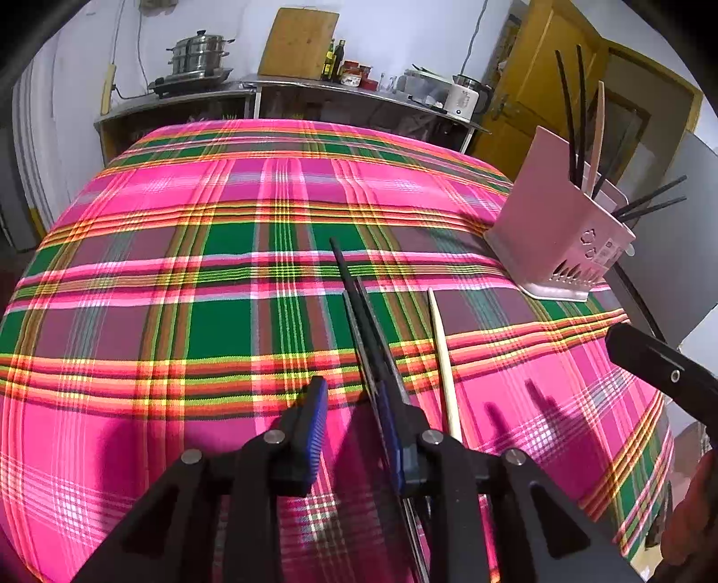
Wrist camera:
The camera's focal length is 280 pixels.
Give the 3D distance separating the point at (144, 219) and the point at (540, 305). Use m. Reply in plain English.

The distance from the point at (144, 219) to the point at (540, 305) is 0.358m.

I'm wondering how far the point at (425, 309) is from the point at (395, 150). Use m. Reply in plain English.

The Euclidean distance from the point at (395, 150) to the point at (425, 309) measures 0.346m.

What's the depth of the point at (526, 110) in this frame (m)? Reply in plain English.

The depth of the point at (526, 110) is 1.022m.

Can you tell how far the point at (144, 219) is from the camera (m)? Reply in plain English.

The estimated depth of the point at (144, 219) from the camera is 0.169m.

